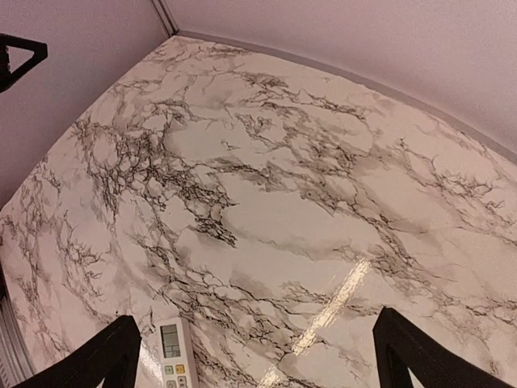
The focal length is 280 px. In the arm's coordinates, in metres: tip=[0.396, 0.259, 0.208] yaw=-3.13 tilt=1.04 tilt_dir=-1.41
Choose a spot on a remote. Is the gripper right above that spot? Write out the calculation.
Remote: pixel (176, 355)
Where the gripper would land: (300, 341)
Error right in the image ≈ -0.133 m
Error up in the image ≈ -0.017 m
Image right, in the arm's axes = (cos(yaw), sin(yaw)) = (cos(-3.13), sin(-3.13)) = (-1.000, -0.012)
Image up, in the arm's axes = (-sin(yaw), cos(yaw)) = (0.012, -1.000)
Move = error right × image right + error up × image up = -0.133 × (-1.000, -0.012) + (-0.017) × (0.012, -1.000) = (0.133, 0.019) m
Goal = tip + move = (0.396, 0.259) + (0.133, 0.019) = (0.529, 0.278) m
Length of the move = √(0.133² + 0.019²) = 0.134 m
Lined up (within 0.02 m)? 0.134 ≥ 0.02, so no
